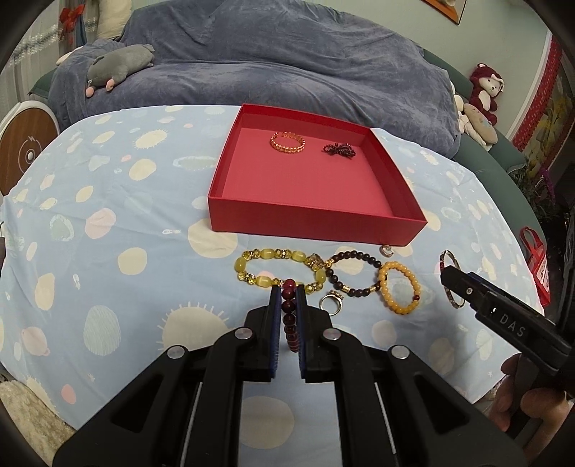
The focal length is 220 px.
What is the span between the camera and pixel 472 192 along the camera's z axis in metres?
0.45

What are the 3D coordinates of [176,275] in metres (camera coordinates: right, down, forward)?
(-0.104, 0.039, 0.185)

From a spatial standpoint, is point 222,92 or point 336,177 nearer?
point 336,177

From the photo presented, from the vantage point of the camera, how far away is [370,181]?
0.33 meters

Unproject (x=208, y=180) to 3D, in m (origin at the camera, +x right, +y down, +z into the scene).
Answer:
(-0.102, -0.069, 0.268)

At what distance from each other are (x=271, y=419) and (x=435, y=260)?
0.910 ft

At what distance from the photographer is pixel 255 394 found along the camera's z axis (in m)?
0.14

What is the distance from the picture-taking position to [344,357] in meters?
0.06

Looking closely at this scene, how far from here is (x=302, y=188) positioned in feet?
0.95

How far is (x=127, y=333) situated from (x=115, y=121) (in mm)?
473

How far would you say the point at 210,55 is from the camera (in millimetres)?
880

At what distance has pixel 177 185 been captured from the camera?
0.25 m

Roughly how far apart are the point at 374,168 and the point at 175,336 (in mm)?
372

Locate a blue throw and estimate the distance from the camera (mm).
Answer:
(270, 65), 882 mm

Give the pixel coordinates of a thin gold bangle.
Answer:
[442, 261]

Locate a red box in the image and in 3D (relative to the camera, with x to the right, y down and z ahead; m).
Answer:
[313,223], at (0.025, -0.010, 0.218)

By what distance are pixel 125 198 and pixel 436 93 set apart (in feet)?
5.24

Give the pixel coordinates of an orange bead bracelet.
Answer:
(399,287)

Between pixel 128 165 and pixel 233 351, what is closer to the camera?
pixel 233 351

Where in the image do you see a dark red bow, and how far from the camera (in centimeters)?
(339, 150), 36.2 centimeters

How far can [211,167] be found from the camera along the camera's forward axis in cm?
28.4

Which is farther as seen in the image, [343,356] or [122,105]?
[122,105]

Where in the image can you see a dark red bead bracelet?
(289,316)
